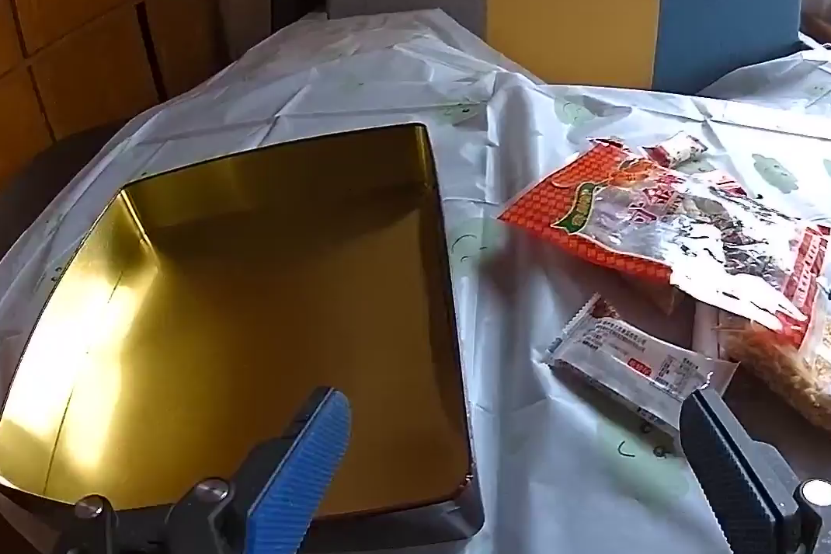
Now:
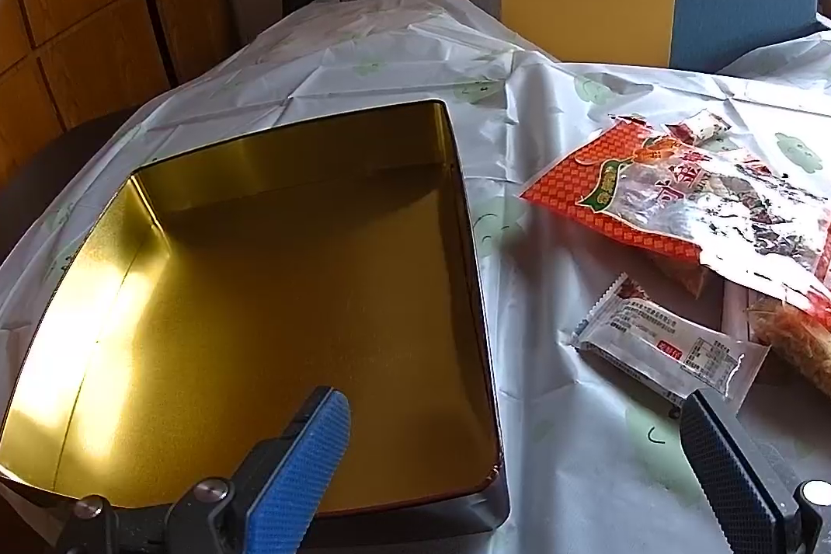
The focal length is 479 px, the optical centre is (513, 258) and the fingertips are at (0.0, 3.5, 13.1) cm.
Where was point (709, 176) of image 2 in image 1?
[682, 198]
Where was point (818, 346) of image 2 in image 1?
[786, 363]
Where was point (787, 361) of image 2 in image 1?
[757, 377]
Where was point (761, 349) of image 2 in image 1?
[730, 365]
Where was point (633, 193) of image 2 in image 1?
[607, 216]
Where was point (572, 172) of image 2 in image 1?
[549, 194]
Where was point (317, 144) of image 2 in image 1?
[302, 164]
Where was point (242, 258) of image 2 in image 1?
[229, 274]
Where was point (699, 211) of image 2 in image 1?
[671, 233]
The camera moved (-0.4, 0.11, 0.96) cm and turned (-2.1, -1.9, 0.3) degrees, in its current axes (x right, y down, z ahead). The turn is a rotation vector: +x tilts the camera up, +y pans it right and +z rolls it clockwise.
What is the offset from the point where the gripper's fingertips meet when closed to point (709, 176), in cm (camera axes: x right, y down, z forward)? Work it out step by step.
In image 1: (682, 198)
Lens distortion: small
With the camera's turn undone = (682, 198) rotated by (2.1, 1.9, -0.3) degrees = (701, 178)
Shift in x = 701 - 709 = -8 px, too small to triangulate
Estimated depth ≈ 28.0 cm
Right of the camera ≈ 12.3 cm
Down from the camera ≈ -5.2 cm
From the fingertips = (right, down, depth) - fingertips = (12.3, -5.2, 28.0) - (0.0, 3.5, 13.1) = (12.3, -8.7, 14.9) cm
If I closed now, would that point be between the fingertips? no
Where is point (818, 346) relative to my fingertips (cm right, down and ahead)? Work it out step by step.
In image 1: (786, 363)
Lens distortion: too large to triangulate
Estimated depth ≈ 19.3 cm
Right of the camera ≈ 14.7 cm
Down from the camera ≈ 4.2 cm
From the fingertips = (right, down, depth) - fingertips = (14.7, 4.2, 19.3) - (0.0, 3.5, 13.1) = (14.7, 0.7, 6.2) cm
If I closed now, would that point be between the fingertips? no
